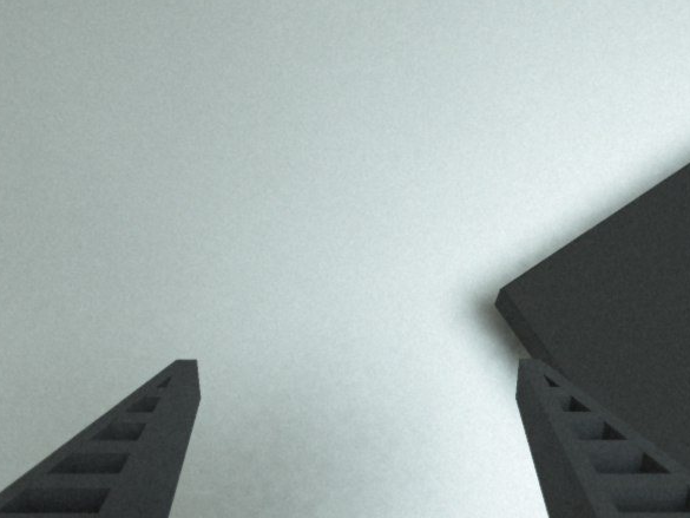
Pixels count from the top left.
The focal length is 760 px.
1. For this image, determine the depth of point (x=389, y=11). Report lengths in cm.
about 26.4 centimetres
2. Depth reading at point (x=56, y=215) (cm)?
about 26.4 centimetres
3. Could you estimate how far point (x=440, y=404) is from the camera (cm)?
about 23.3 centimetres
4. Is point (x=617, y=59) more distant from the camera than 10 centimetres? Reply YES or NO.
YES
